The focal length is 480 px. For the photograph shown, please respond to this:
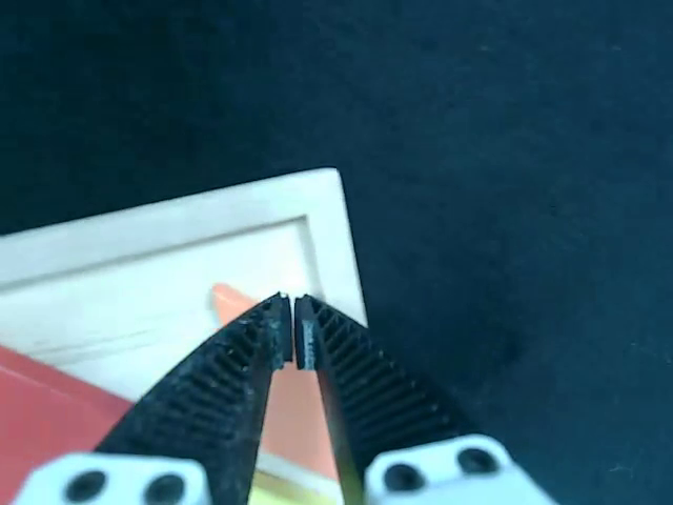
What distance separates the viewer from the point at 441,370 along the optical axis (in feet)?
0.508

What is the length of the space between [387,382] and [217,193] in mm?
68

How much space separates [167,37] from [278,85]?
3.0cm

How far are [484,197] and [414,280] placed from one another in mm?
33

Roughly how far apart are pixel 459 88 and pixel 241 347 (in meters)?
0.096

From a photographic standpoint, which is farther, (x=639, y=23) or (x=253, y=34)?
(x=639, y=23)

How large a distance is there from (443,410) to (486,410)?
3.22 inches

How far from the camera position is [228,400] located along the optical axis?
9.3 cm

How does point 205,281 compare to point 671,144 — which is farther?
point 671,144

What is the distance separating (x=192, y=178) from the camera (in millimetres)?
129

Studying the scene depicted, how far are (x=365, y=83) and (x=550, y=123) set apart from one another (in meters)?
0.059

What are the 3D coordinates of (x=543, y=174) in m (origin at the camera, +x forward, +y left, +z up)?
(0.148, -0.066, 0.022)

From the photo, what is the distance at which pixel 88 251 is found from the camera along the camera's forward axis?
0.125 m

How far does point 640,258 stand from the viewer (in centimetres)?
16.2

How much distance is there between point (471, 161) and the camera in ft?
0.475

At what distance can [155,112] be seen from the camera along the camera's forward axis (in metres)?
0.124

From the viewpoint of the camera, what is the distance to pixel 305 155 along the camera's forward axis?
0.443ft

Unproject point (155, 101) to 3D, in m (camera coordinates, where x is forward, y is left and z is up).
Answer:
(0.124, 0.045, 0.037)

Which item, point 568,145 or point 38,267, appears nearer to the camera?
point 38,267

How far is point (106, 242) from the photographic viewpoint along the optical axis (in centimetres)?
12.6

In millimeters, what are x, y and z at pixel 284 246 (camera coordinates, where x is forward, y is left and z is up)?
(137, 13, 0)
